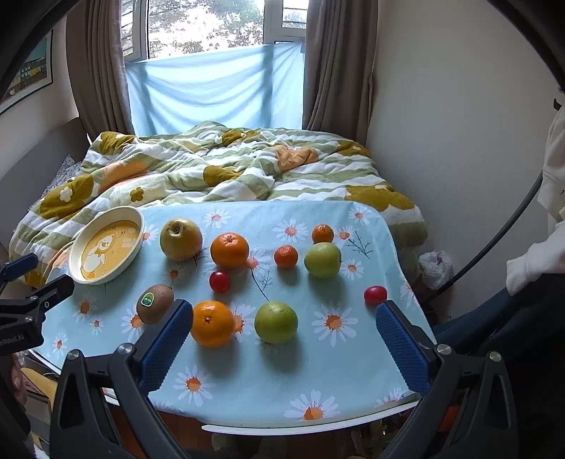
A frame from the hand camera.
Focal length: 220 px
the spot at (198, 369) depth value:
225mm
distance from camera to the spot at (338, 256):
301mm
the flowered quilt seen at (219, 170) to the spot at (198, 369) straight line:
736mm
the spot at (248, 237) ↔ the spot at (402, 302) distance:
271mm
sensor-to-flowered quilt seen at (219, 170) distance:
798mm
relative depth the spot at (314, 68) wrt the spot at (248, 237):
636mm
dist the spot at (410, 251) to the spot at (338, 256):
424mm
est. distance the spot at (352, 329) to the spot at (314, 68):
1404mm
